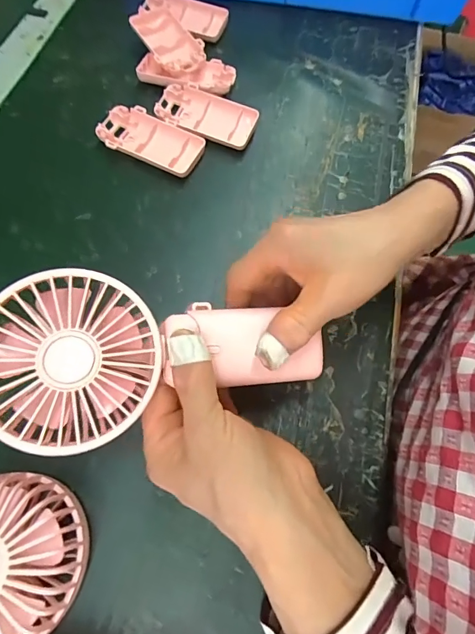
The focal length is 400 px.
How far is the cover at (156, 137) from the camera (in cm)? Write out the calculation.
Edge pixels: (105, 118), (200, 158)
Physical size ≈ 9.6 cm
Apparent size = √((200 - 105)² + (158 - 118)²) = 103 px
Depth = focal length × physical size / apparent size = 400 × 9.6 / 103 = 37.3 cm
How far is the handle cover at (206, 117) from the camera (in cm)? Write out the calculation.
Edge pixels: (159, 99), (253, 133)
Physical size ≈ 9.7 cm
Apparent size = √((253 - 159)² + (133 - 99)²) = 100 px
Depth = focal length × physical size / apparent size = 400 × 9.7 / 100 = 38.8 cm
